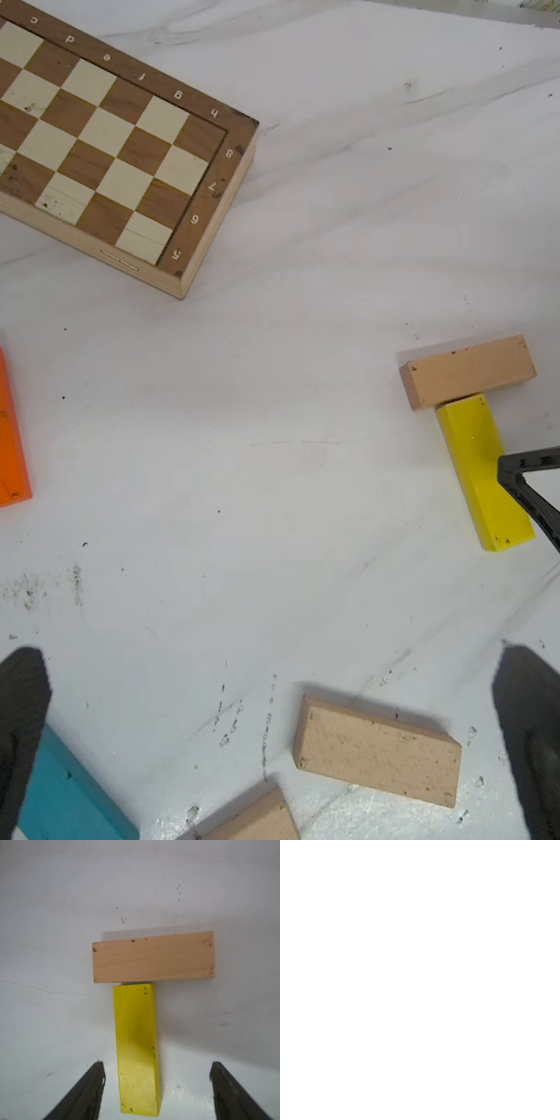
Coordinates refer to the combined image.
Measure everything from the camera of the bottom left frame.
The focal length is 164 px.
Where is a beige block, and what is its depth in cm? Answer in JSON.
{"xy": [153, 957], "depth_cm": 11.6}
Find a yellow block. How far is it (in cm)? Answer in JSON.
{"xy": [136, 1048], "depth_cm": 12.0}
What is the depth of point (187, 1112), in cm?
12.7
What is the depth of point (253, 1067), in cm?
11.7
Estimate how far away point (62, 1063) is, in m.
0.147
